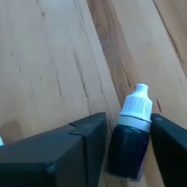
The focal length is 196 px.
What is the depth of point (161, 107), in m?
0.096
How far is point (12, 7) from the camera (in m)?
0.104
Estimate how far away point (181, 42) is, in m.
0.105
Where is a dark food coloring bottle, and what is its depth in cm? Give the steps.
Pixel: (130, 131)
Opposite edges: (122, 177), (141, 83)
Size in the image = sqrt((141 - 122)^2 + (177 - 83)^2) = 96 px
True size ≈ 4.0 cm
Depth = focal length * true size / size in the image = 196 * 4.0 / 96 = 8.2 cm
